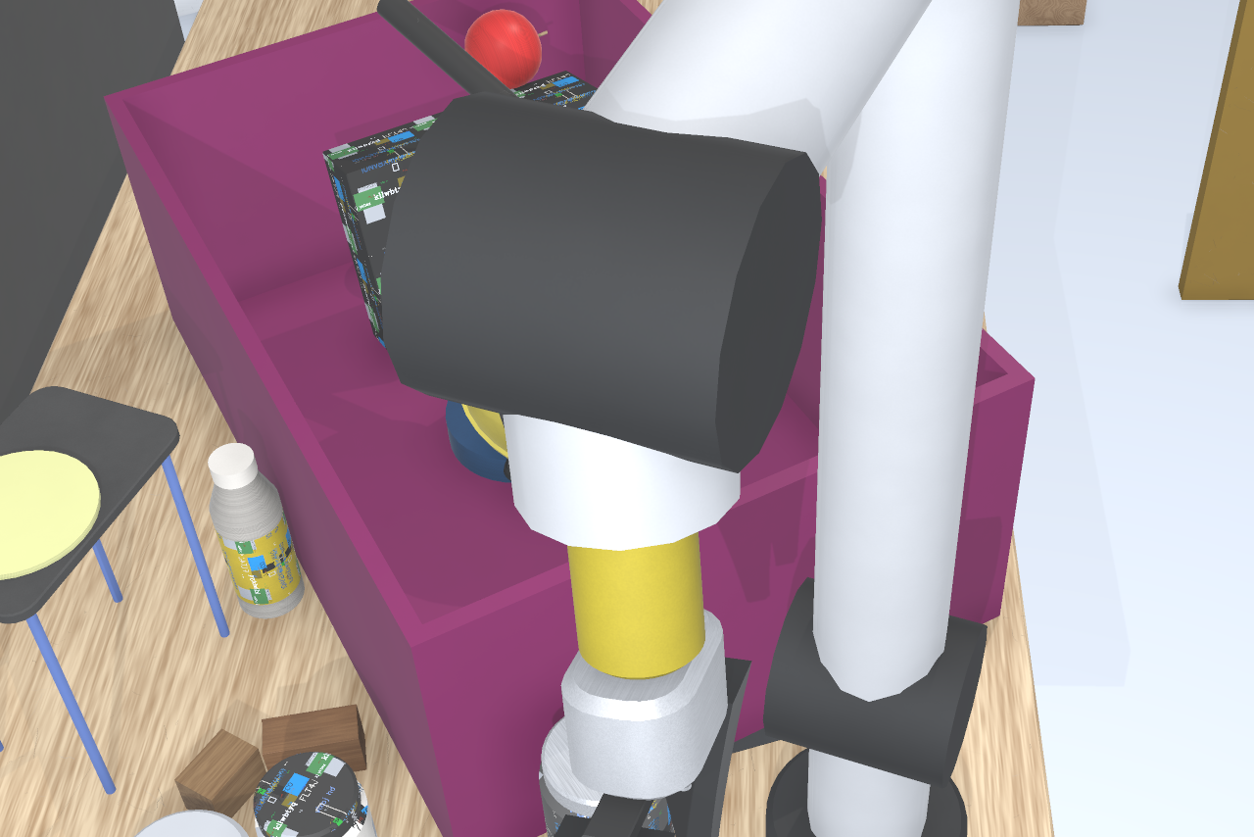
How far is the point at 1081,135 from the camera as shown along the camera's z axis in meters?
2.990

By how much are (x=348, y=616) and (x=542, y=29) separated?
56.6 centimetres

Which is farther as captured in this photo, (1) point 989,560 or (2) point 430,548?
(2) point 430,548

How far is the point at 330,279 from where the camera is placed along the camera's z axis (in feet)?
4.839

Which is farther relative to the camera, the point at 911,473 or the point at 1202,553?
the point at 1202,553

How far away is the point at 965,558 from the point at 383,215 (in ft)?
1.671

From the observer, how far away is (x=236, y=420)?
4.225ft

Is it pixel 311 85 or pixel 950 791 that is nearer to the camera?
pixel 950 791

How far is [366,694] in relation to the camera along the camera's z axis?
1.163m

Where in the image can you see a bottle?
[253, 534]

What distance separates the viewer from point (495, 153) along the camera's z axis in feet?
1.546

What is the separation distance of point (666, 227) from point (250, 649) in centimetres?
81.9

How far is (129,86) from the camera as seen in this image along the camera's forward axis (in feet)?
6.312

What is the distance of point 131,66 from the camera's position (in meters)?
1.930

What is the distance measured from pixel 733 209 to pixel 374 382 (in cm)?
95.8

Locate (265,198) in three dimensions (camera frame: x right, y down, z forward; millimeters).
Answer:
(-293, -178, 1410)

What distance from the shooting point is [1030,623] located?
224.0 centimetres

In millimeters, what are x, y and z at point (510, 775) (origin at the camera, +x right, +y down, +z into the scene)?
(-68, 210, 1023)
